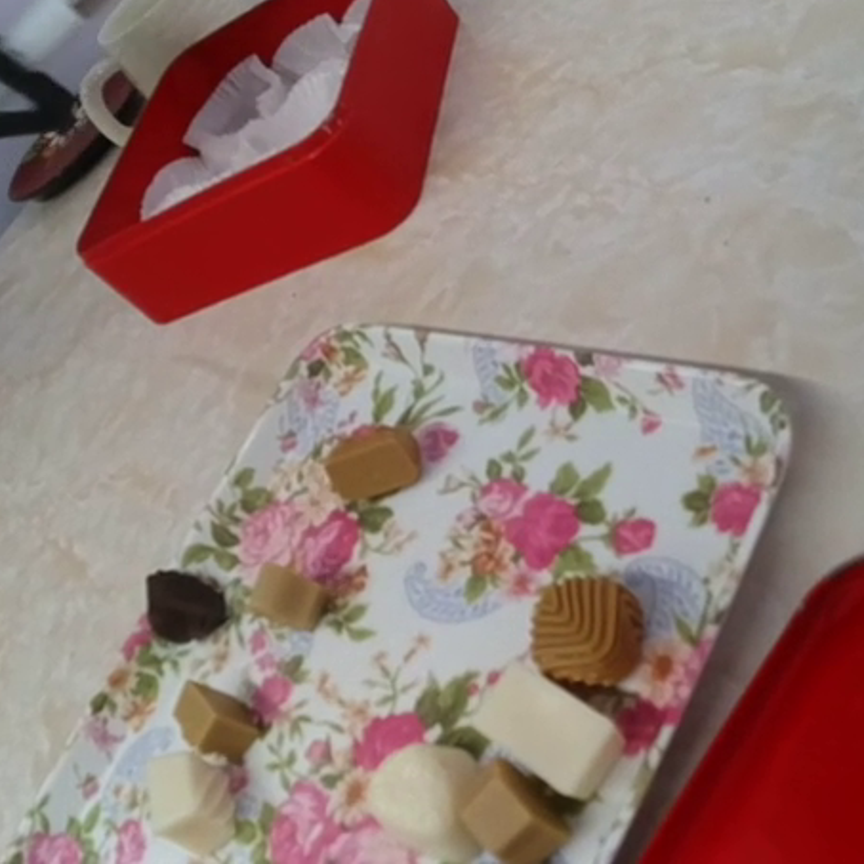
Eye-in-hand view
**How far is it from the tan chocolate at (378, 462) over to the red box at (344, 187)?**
roughly 14.7 centimetres

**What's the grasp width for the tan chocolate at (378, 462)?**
roughly 2.2 centimetres

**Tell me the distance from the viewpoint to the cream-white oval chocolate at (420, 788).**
roughly 24.2 centimetres

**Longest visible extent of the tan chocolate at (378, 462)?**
roughly 3.3 centimetres

